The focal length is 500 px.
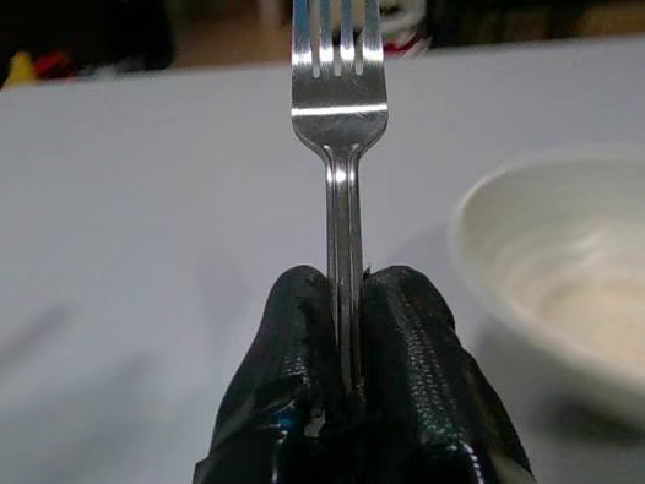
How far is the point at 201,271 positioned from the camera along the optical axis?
268mm

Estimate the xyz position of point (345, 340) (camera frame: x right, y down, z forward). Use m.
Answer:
(0.004, 0.018, 0.090)

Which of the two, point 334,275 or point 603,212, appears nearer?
point 334,275

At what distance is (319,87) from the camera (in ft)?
0.41

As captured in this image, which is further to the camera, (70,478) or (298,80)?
(70,478)

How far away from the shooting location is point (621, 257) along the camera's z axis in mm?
213

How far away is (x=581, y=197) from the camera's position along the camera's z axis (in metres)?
0.22

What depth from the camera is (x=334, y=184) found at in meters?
0.11

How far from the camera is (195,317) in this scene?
23.8 centimetres

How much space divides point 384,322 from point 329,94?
68 millimetres

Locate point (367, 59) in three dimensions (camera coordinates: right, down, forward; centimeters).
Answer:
(1.2, -4.7, 12.9)

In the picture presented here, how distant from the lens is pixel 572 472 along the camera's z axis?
0.16 metres

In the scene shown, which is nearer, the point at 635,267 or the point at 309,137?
the point at 309,137

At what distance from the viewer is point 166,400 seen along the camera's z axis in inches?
7.88

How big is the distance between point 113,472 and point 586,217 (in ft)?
0.71

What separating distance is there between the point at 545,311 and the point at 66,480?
195 millimetres

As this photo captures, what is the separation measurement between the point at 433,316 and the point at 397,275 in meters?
0.01
